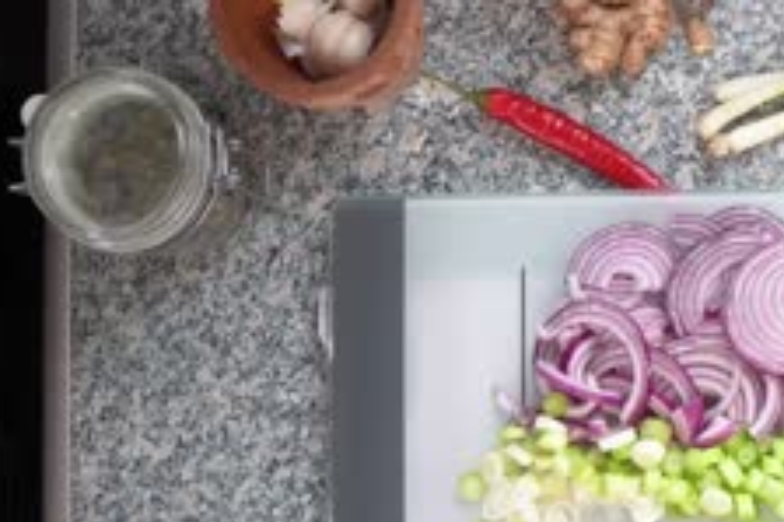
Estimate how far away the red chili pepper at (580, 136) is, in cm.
81.0
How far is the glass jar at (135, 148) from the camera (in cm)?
76.6
